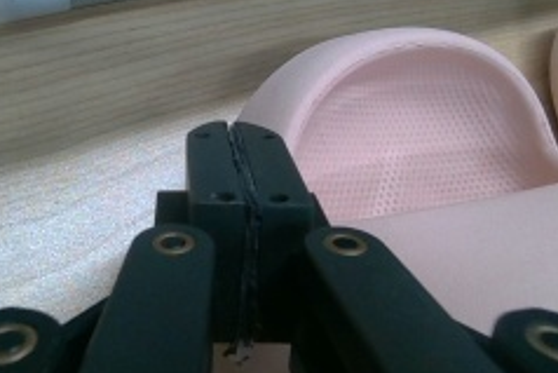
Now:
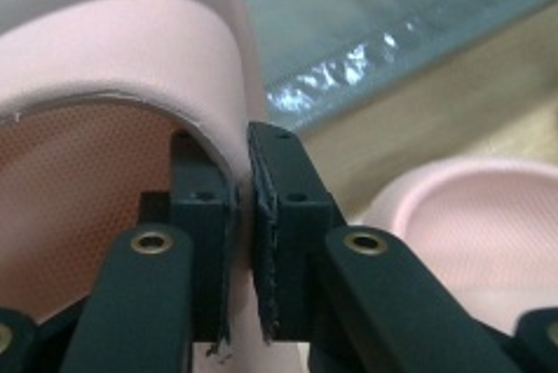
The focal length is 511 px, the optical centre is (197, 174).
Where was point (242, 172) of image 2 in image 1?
moved
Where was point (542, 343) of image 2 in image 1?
on the gripper
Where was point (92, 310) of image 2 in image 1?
on the gripper
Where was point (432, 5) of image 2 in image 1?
out of view
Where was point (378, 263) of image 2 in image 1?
on the gripper
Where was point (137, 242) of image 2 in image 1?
on the gripper
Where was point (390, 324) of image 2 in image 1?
on the gripper
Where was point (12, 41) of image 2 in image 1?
out of view
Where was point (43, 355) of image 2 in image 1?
on the gripper
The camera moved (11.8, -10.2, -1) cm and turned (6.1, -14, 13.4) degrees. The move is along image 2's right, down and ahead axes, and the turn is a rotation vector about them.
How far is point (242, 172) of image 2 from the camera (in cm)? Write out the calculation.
In image 1: it moved, so can't triangulate
Estimated depth ≈ 9.7 cm
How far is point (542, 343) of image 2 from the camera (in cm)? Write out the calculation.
In image 1: it moves with the camera, so can't triangulate
Estimated depth ≈ 5.9 cm
